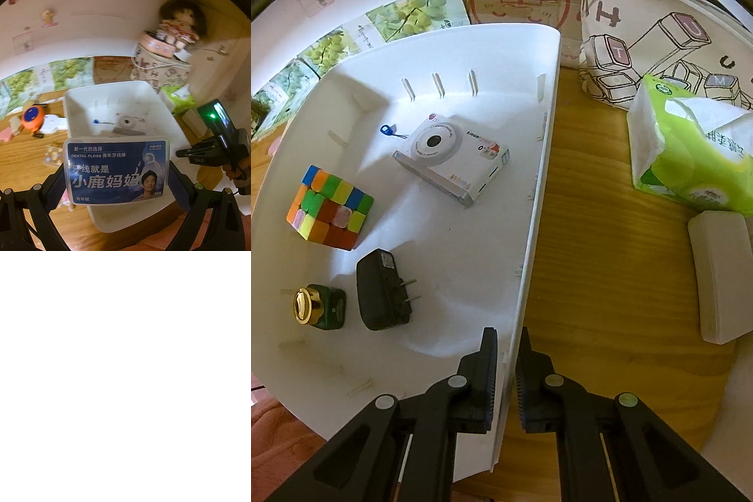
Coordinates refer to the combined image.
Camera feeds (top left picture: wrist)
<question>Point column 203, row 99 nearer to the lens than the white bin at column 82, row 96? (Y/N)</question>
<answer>N.</answer>
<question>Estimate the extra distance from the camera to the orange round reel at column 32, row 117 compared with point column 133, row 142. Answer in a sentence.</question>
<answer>With point column 133, row 142 set to zero depth, the orange round reel at column 32, row 117 sits at 166mm.</answer>
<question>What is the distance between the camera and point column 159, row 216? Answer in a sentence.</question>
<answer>Seen from the camera, point column 159, row 216 lies at a depth of 218mm.</answer>
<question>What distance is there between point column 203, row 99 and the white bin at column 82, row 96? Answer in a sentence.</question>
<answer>distance from point column 203, row 99 to the white bin at column 82, row 96 is roughly 430mm</answer>
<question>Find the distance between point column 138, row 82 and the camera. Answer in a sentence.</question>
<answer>The distance between the lens and point column 138, row 82 is 344mm.</answer>
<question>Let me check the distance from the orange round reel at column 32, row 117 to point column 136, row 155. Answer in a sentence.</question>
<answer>Between the orange round reel at column 32, row 117 and point column 136, row 155, the distance is 317mm.</answer>
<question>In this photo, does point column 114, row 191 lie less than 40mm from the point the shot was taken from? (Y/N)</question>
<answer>N.</answer>
